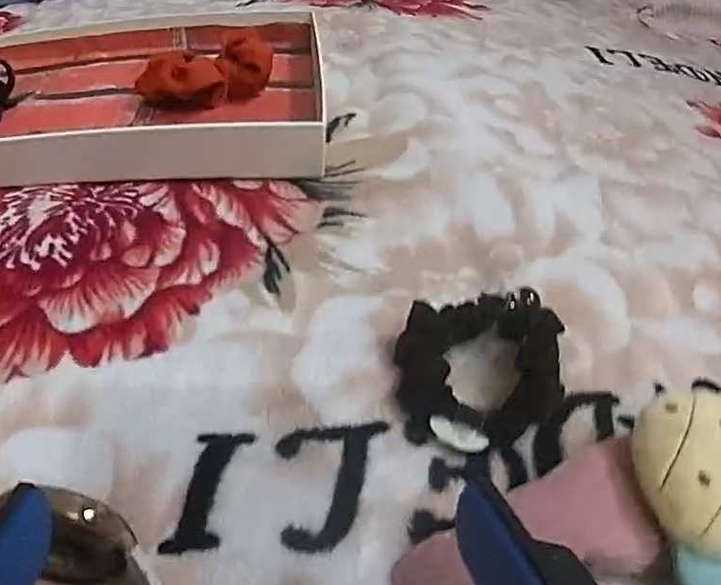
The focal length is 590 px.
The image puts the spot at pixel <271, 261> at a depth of 0.270 metres.
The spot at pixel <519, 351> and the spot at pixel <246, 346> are 0.105 metres apart.
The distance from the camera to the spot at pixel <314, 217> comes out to 0.296 metres.
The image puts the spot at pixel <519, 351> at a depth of 0.209 metres.
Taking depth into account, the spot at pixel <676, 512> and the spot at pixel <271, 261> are 0.199 metres apart.
